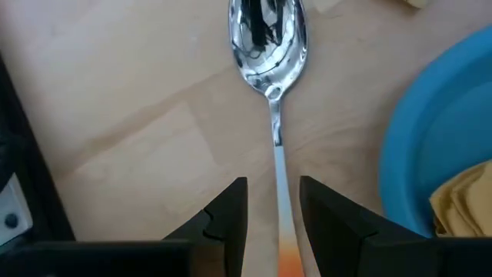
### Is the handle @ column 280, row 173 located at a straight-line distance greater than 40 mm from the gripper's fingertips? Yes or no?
No.

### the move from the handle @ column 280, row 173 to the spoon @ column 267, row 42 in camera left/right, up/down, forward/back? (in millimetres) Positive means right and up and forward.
[-7, 72, -2]

